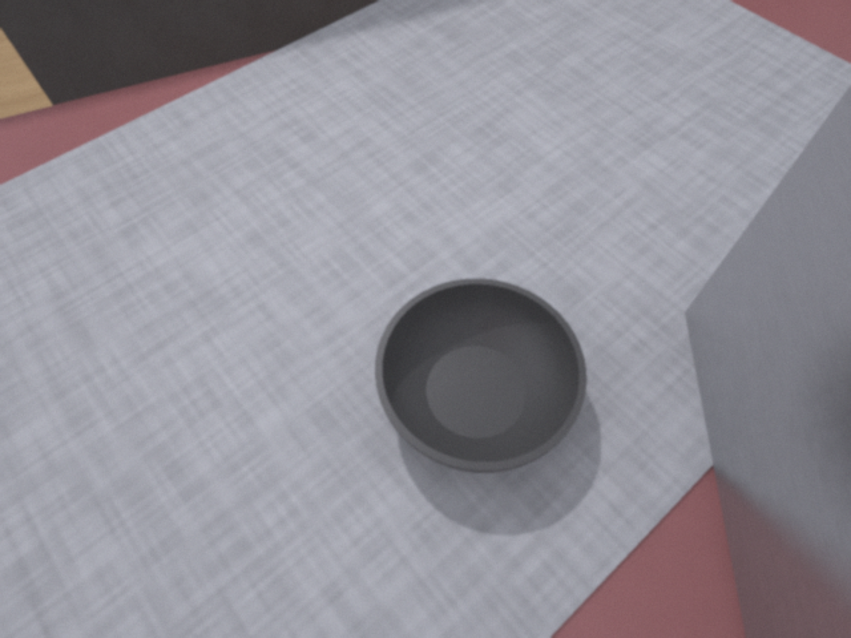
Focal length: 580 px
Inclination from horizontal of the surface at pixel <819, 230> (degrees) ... 90 degrees
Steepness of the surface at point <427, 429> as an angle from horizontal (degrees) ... 39 degrees
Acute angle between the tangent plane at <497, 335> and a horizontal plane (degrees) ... 36 degrees
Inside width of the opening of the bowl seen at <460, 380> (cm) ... 8.8 cm
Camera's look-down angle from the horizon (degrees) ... 60 degrees
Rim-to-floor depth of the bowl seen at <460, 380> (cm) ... 2.8 cm
